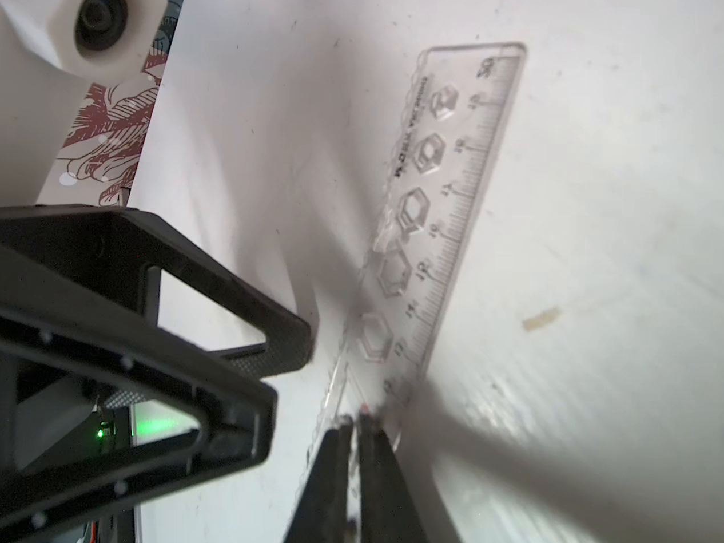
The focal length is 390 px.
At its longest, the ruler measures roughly 4 inches.
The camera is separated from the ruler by 4 inches.
